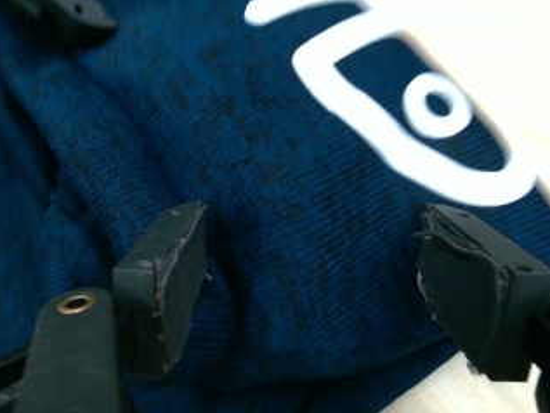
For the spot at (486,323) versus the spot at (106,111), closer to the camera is the spot at (486,323).
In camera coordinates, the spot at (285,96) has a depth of 11.8 cm.
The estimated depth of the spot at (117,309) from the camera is 6.3 cm.
